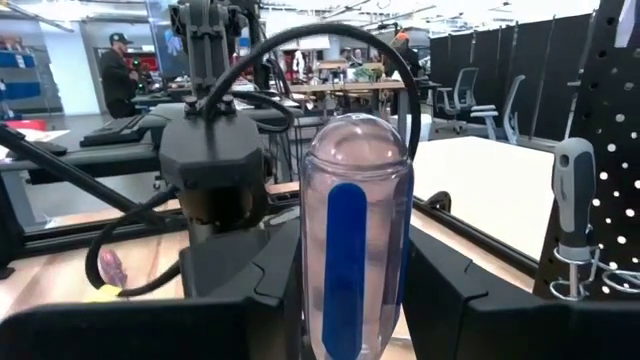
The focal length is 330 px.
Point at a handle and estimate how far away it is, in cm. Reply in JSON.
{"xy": [574, 161], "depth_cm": 25.5}
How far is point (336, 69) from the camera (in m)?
3.118
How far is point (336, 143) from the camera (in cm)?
7.7
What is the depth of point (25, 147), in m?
0.502
